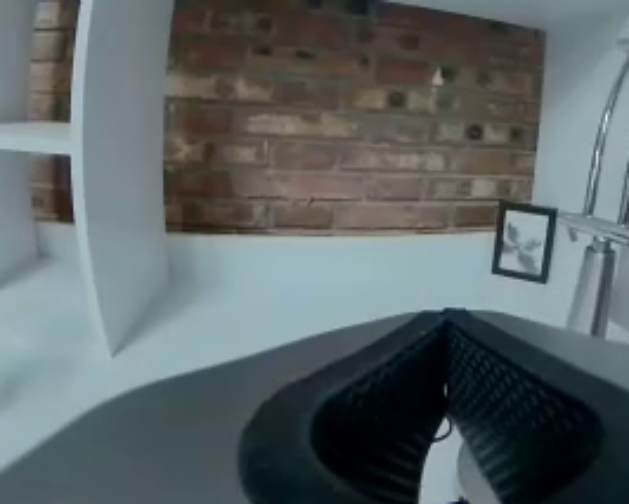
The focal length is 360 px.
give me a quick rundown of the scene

The wrist camera looks past dark ribbed gripper fingers at a white surface with a brick wall behind it. White shelving stands on the left, and a small black-framed picture of a flower or leaf hangs or leans on the right. Next to the picture there's a shiny metal fixture with a curved tube, possibly a faucet.

how far is the spot @ x=618, y=150 from pixel x=601, y=356 in real life
Answer in centimetres. No need to be exact. Say it as you would aloud.

Fifty-one centimetres.

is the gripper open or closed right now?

The fingers are touching at the tips, so it looks closed.

